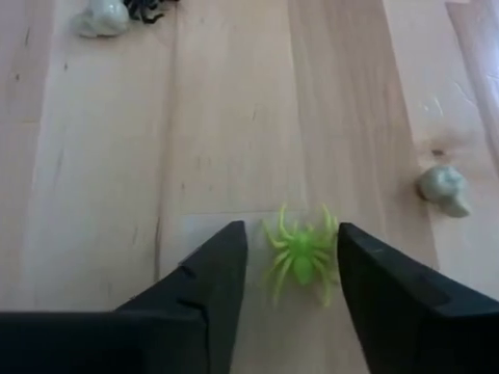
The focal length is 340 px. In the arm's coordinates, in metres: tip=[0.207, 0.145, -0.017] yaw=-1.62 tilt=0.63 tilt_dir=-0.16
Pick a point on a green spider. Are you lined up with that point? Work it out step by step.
Green spider: at (304, 247)
Where the gripper would land if lowered vertically: (296, 243)
Gap right in the picture ≈ 0.002 m
Gap up in the picture ≈ -0.002 m
Picture right, in the arm's axes = (cos(yaw), sin(yaw)) = (cos(-1.62), sin(-1.62)) = (-0.049, -0.999)
Picture up, in the arm's axes = (-sin(yaw), cos(yaw)) = (0.999, -0.049)
Move = gap right × picture right + gap up × picture up = 0.002 × (-0.049, -0.999) + (-0.002) × (0.999, -0.049) = (-0.002, -0.002) m
New position = tip + move = (0.207, 0.145) + (-0.002, -0.002) = (0.205, 0.143) m
Distance to move = √((-0.002)² + (-0.002)²) = 0.003 m
Lined up (within 0.02 m)? 0.003 < 0.02, so yes
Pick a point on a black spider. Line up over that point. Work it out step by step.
Black spider: at (139, 16)
Where the gripper would land if lowered vertically: (296, 243)
Gap right in the picture ≈ -0.058 m
Gap up in the picture ≈ 0.083 m
Picture right, in the arm's axes = (cos(yaw), sin(yaw)) = (cos(-1.62), sin(-1.62)) = (-0.049, -0.999)
Picture up, in the arm's axes = (-sin(yaw), cos(yaw)) = (0.999, -0.049)
Move = gap right × picture right + gap up × picture up = -0.058 × (-0.049, -0.999) + 0.083 × (0.999, -0.049) = (0.086, 0.054) m
New position = tip + move = (0.207, 0.145) + (0.086, 0.054) = (0.293, 0.199) m
Distance to move = √(0.086² + 0.054²) = 0.102 m
Already lined up (within 0.02 m)? 0.102 ≥ 0.02, so no
